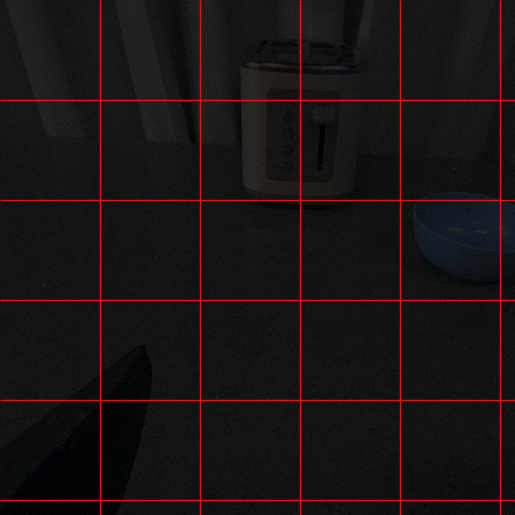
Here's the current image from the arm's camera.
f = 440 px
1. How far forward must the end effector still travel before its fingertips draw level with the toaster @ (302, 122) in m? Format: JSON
{"estimate_m": 0.446}
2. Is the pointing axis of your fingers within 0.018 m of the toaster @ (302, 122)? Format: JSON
{"estimate": false}
